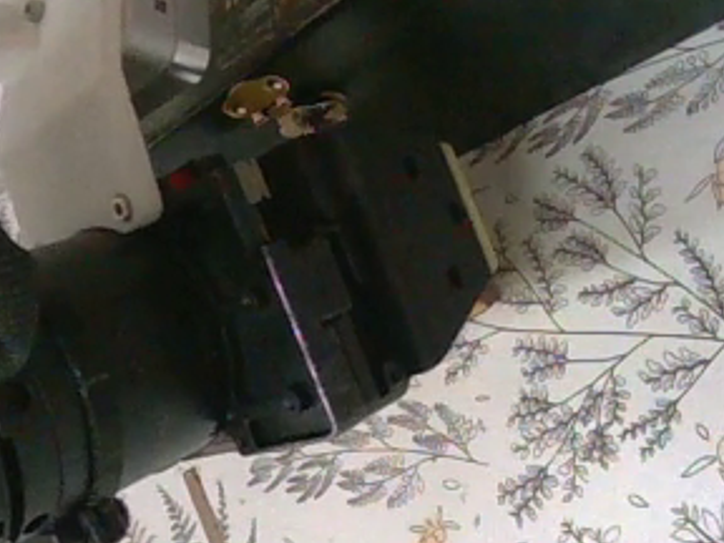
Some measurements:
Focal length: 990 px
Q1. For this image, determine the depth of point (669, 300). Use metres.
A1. 0.257 m

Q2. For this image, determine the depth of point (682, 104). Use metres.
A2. 0.269 m

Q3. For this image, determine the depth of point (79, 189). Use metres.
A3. 0.224 m

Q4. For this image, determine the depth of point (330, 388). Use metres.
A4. 0.201 m

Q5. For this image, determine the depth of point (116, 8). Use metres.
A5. 0.219 m

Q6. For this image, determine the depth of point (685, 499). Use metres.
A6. 0.241 m

